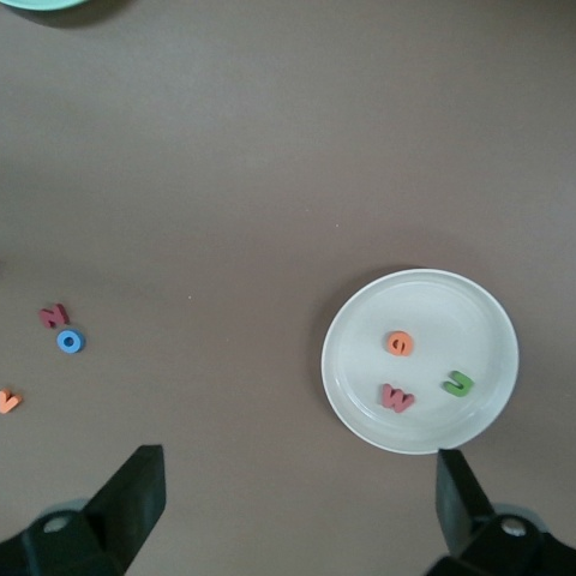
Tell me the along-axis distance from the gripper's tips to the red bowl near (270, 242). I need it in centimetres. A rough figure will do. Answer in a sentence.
I can't answer that: there isn't a red bowl in the photo.
